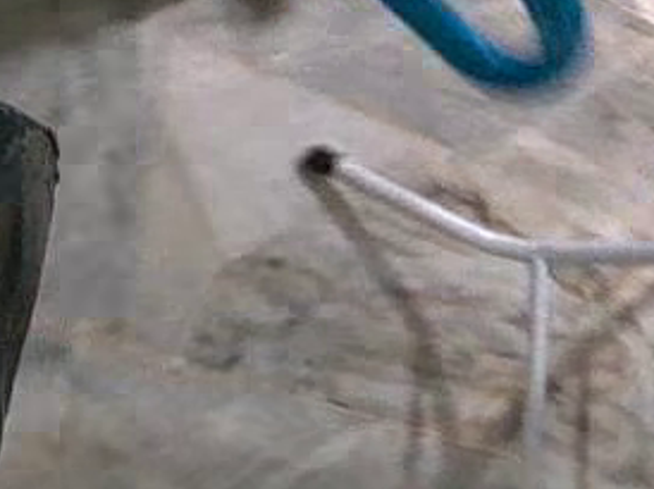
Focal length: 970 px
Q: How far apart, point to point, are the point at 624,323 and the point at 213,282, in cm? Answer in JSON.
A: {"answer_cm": 52.4}
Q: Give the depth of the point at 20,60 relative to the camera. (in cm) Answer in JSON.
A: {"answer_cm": 86.0}
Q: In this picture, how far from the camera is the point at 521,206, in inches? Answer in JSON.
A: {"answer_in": 44.4}
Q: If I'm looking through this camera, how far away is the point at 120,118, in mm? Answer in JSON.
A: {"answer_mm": 895}
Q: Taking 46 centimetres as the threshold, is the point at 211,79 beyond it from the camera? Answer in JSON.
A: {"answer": true}
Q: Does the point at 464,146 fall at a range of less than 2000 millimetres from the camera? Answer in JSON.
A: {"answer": true}
